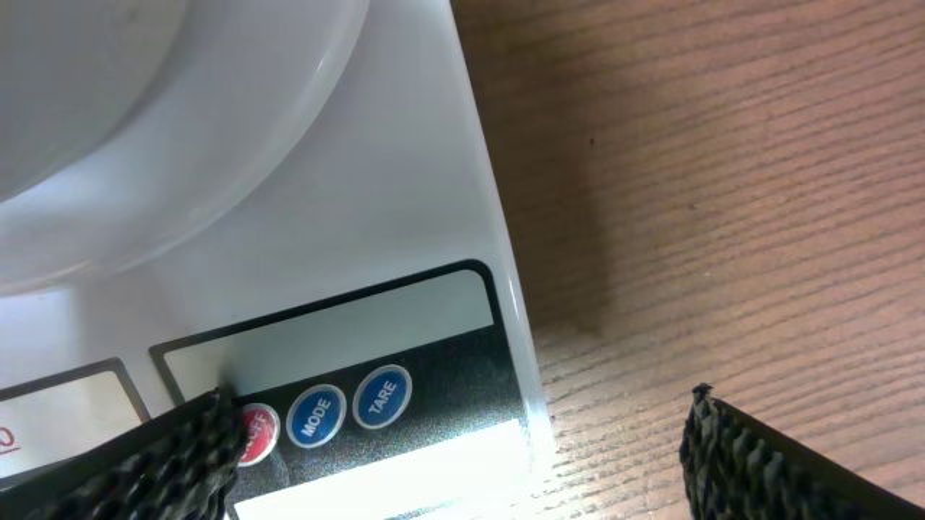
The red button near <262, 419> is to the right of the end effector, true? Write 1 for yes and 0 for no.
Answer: 0
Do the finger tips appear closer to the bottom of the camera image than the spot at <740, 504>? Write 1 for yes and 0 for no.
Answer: 0
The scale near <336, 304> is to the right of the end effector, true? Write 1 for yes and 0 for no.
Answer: 0
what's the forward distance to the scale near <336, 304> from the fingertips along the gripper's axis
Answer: 0.9 centimeters
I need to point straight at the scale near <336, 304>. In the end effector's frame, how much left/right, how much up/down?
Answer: 2.5 centimeters to the left; 2.3 centimeters up
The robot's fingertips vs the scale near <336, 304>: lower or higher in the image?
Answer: lower
